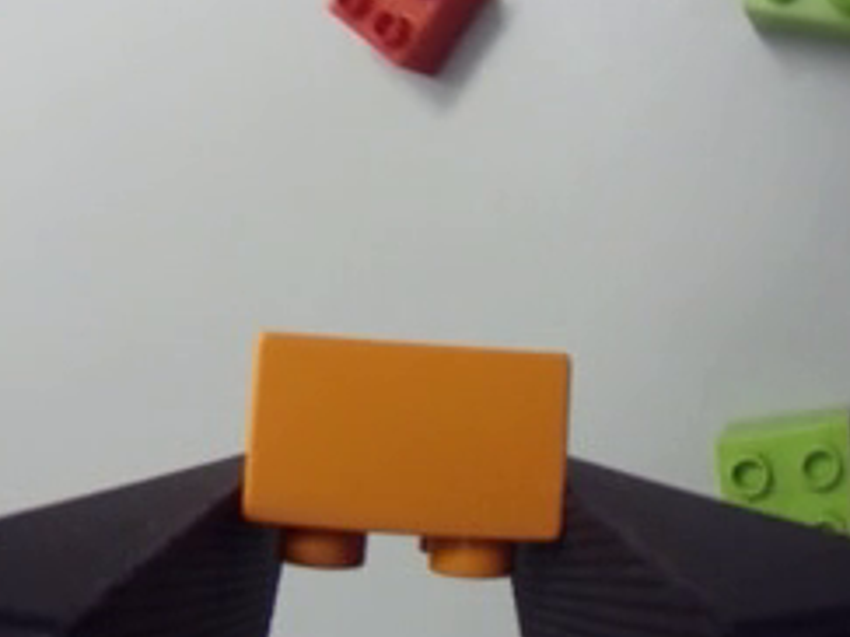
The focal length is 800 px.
1. the orange brick at (407,428) broader than 3 cm
No
2. I'm curious how long the orange brick at (407,428) is.
3 cm
